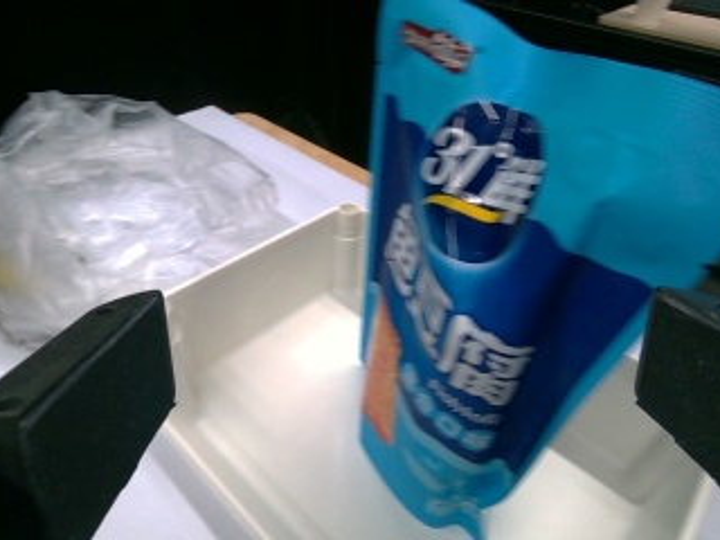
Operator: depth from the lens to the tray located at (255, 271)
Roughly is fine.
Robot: Around 0.35 m.
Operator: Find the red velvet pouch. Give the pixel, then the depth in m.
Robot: This image doesn't seem to have a red velvet pouch in it.
